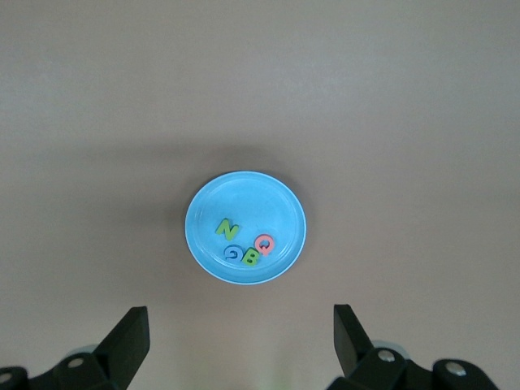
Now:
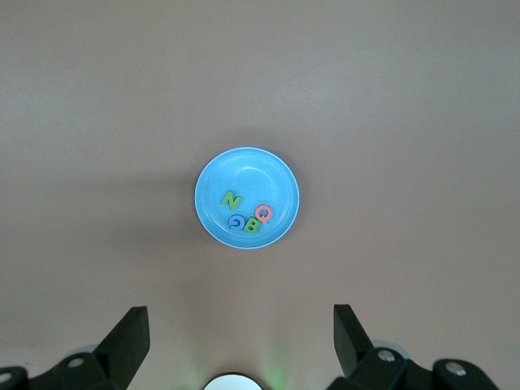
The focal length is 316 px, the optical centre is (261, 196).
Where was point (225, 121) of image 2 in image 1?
[218, 140]
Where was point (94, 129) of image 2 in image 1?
[64, 151]
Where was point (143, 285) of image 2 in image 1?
hidden
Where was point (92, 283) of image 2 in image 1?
[72, 322]
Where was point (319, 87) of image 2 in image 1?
[329, 98]
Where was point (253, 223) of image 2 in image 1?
[252, 255]
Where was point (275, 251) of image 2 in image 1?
[278, 284]
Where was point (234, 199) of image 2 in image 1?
[231, 228]
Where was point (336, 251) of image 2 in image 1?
[347, 283]
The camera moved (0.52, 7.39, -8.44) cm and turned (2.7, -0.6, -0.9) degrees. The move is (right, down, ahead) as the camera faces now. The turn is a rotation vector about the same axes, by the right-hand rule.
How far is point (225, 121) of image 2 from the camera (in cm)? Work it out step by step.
Same point in image 1: (218, 140)
Lens distortion: small
With the camera's turn undone = (218, 140) rotated by (-2.7, 0.6, 0.9) degrees = (222, 155)
Disparity in y = 155 − 121 = 34 px
Pixels from centre = 155 − 196 = -41 px
Depth = (focal length × move down − pixels from centre × move ahead) / disparity = (316 × 7.39 − (-41) × (-8.44)) / 34 = (2335.24 − 346.04) / 34 = 1989.2 / 34 = 58.5 cm
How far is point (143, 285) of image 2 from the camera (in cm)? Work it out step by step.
Same point in image 1: hidden, so can't triangulate
Depth by eye ≈ 66.2 cm
